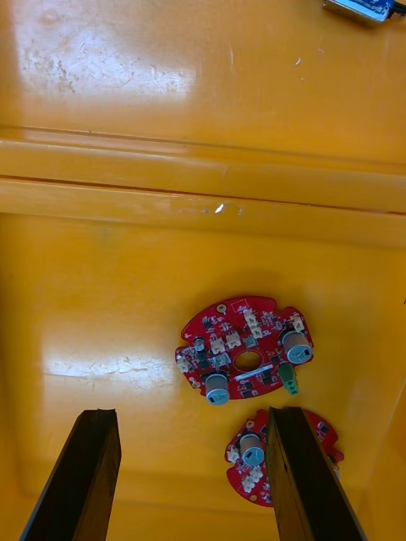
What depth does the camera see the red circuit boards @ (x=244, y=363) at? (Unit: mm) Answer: 236 mm.
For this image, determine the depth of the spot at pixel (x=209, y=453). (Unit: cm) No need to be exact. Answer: 27 cm.
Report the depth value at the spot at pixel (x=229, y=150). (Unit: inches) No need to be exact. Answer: 8 in.
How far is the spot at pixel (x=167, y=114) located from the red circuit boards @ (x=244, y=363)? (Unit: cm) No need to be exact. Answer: 17 cm.
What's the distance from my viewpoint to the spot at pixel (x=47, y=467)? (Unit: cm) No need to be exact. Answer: 28 cm.
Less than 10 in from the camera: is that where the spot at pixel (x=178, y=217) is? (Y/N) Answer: Y.
